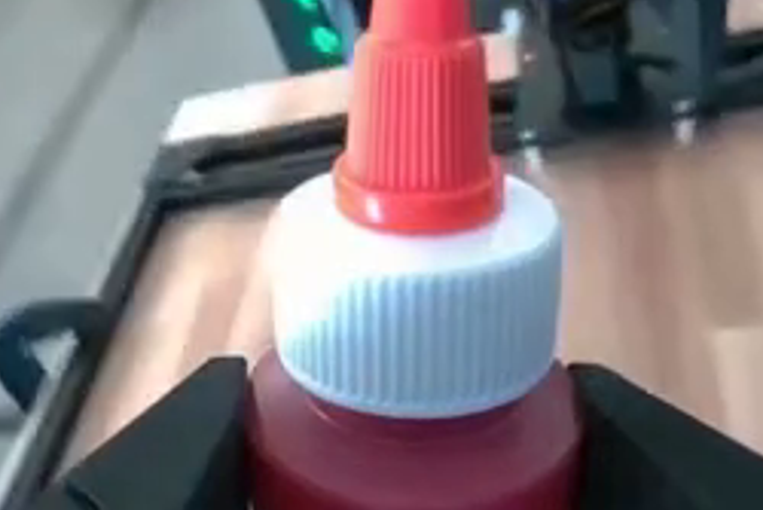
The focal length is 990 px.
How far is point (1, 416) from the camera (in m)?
2.163
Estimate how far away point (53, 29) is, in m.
3.881
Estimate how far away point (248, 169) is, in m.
0.855
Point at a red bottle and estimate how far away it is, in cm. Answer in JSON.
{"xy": [413, 422], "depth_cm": 8.2}
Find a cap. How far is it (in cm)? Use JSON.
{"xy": [422, 178], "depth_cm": 7.8}
